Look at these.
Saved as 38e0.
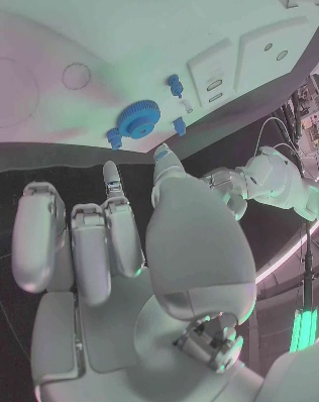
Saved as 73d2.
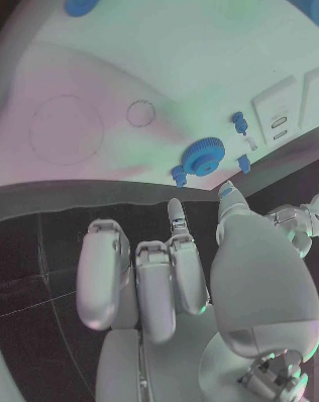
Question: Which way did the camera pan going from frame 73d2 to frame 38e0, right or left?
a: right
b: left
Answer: a: right

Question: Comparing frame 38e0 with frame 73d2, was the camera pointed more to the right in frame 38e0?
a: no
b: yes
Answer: b: yes

